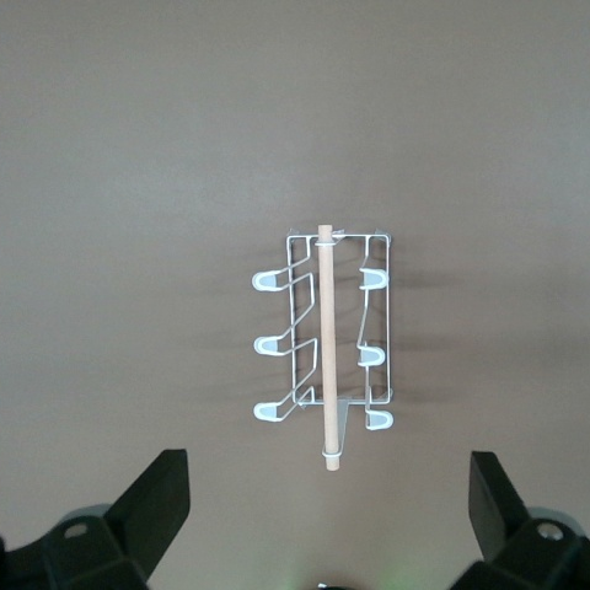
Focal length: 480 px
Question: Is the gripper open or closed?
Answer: The gripper is open.

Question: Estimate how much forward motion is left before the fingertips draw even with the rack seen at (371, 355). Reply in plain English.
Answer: To be level with the rack seen at (371, 355), the gripper must still advance 12.6 inches.

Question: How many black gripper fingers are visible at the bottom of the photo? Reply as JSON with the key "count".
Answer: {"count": 2}

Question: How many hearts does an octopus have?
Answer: An octopus has three hearts.

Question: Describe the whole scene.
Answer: A white wire rack with pale blue-grey tips on its prongs sits on a plain greyish-brown surface. A light wooden rod runs along the middle of it, and parts of a black gripper show at the bottom corners.

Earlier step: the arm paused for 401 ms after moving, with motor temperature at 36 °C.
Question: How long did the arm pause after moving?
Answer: The arm paused for 401 ms.

